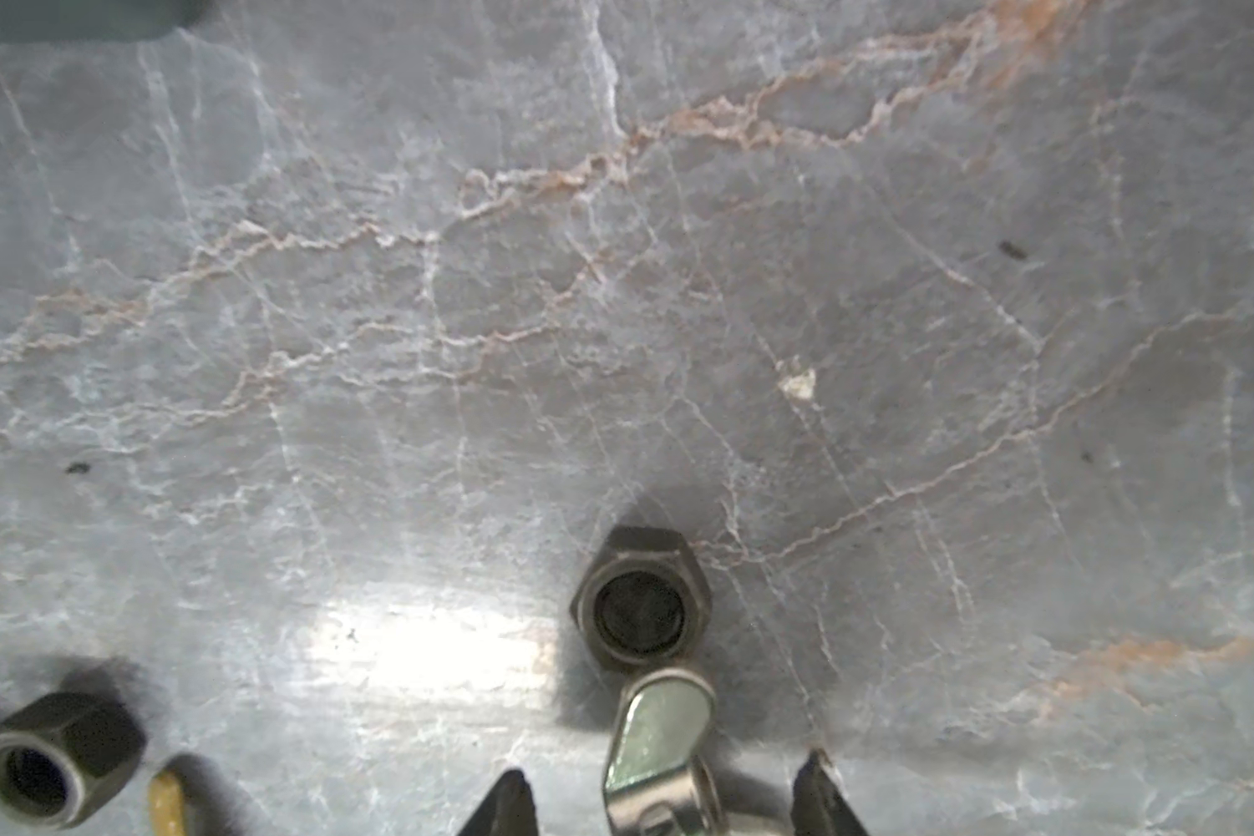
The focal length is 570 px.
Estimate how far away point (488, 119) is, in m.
0.086
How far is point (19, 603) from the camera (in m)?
0.110
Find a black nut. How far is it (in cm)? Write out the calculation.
Position in the image: (60, 757)
Edge pixels: (20, 710), (101, 805)
Size in pixels = √((101 - 20)² + (805 - 710)²) = 125 px
Actual size ≈ 2.2 cm
Distance = focal length × actual size / size in pixels = 570 × 2.2 / 125 = 10.0 cm
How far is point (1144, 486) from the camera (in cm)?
9.4
